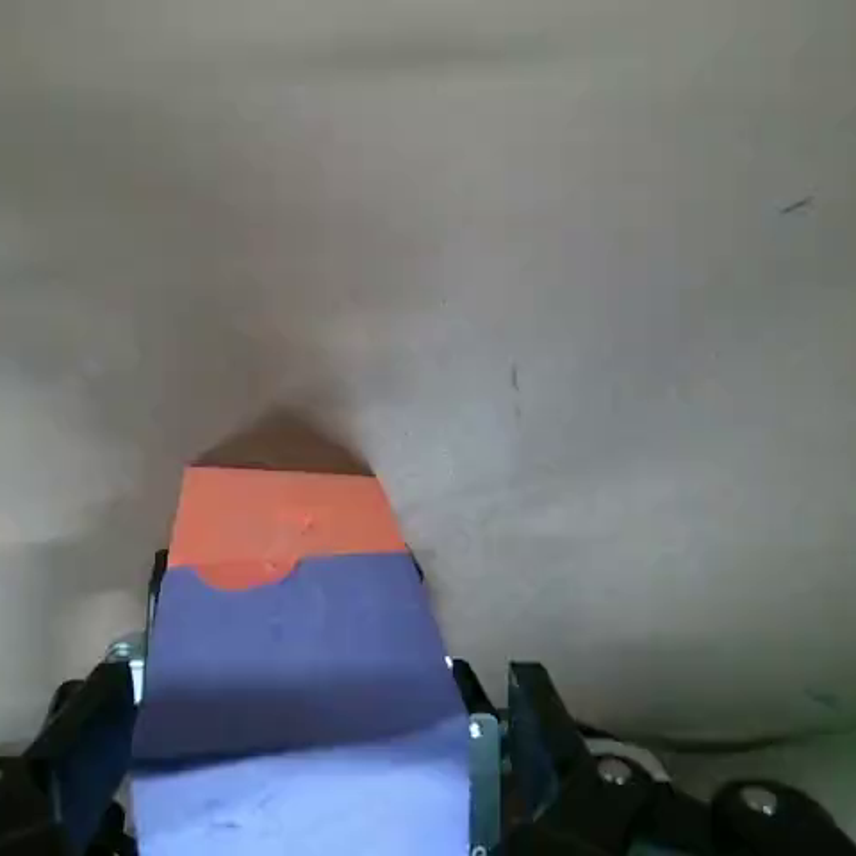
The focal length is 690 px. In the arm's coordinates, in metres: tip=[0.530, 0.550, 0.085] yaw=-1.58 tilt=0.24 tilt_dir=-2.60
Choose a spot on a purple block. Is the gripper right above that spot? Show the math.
Purple block: pixel (298, 671)
Spot straight below the gripper: (326, 672)
Offset right in the image ≈ -0.006 m
Offset up in the image ≈ 0.014 m
Image right, in the arm's axes = (cos(yaw), sin(yaw)) = (cos(-1.58), sin(-1.58)) = (-0.009, -1.000)
Image up, in the arm's axes = (-sin(yaw), cos(yaw)) = (1.000, -0.009)
Move = offset right × image right + offset up × image up = -0.006 × (-0.009, -1.000) + 0.014 × (1.000, -0.009) = (0.014, 0.006) m
New position = tip + move = (0.530, 0.550) + (0.014, 0.006) = (0.544, 0.556) m
Length of the move = √(0.014² + 0.006²) = 0.015 m
Lined up (within 0.02 m)? 0.015 < 0.02, so yes
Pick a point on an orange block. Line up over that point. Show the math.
Orange block: pixel (291, 519)
Spot straight below the gripper: (326, 672)
Offset right in the image ≈ -0.006 m
Offset up in the image ≈ 0.016 m
Image right, in the arm's axes = (cos(yaw), sin(yaw)) = (cos(-1.58), sin(-1.58)) = (-0.009, -1.000)
Image up, in the arm's axes = (-sin(yaw), cos(yaw)) = (1.000, -0.009)
Move = offset right × image right + offset up × image up = -0.006 × (-0.009, -1.000) + 0.016 × (1.000, -0.009) = (0.016, 0.006) m
New position = tip + move = (0.530, 0.550) + (0.016, 0.006) = (0.546, 0.556) m
Length of the move = √(0.016² + 0.006²) = 0.017 m
Lined up before moving (within 0.02 m)? 0.017 < 0.02, so yes
